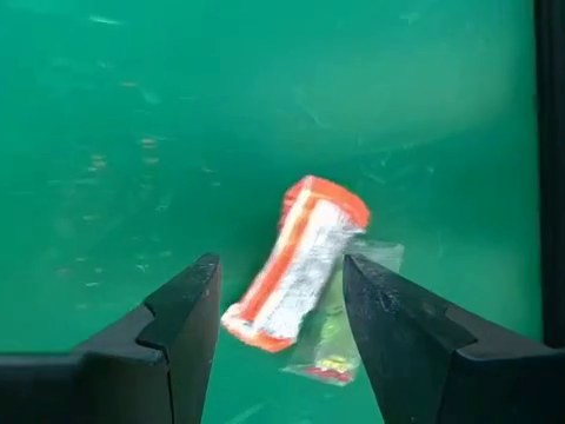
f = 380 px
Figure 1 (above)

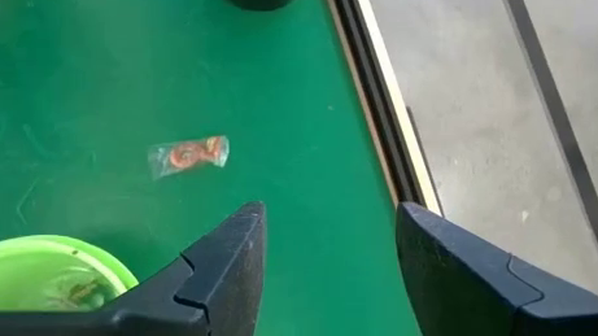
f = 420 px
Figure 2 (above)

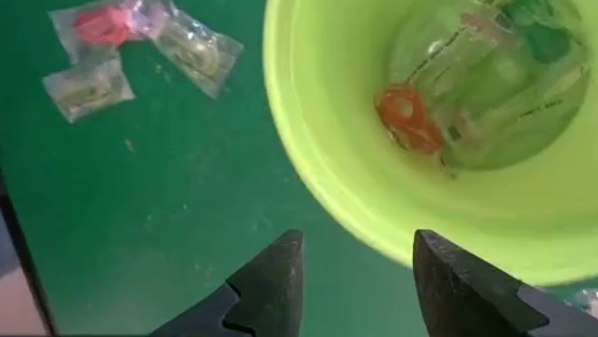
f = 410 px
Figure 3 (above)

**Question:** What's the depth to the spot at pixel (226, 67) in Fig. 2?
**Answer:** Depth: 43.3 cm.

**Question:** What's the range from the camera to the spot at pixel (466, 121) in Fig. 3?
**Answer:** The depth is 21.5 cm.

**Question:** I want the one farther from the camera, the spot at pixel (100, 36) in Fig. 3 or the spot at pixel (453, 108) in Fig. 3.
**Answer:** The spot at pixel (100, 36) in Fig. 3 sits farther back.

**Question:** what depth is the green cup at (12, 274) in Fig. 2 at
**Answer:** That's 30.2 cm.

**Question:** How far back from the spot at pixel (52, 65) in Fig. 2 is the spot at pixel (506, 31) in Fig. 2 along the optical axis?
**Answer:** Depth difference is 113.9 cm.

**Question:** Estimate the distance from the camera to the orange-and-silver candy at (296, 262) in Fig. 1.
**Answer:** 16.5 cm from the camera.

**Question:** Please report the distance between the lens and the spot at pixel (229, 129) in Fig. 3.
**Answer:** 28.0 cm.

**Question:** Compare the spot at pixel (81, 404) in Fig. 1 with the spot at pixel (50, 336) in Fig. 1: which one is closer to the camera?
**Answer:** I'd say the spot at pixel (81, 404) in Fig. 1.

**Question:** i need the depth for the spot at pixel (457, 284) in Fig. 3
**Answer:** Close to 7.5 cm.

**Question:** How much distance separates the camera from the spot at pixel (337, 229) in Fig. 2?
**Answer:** The depth is 42.3 cm.

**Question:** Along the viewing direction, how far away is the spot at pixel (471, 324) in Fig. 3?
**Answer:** Around 7.0 cm.

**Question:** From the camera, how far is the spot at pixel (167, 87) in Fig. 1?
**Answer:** That's 16.3 cm.

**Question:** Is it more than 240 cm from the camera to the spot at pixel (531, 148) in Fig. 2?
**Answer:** No.

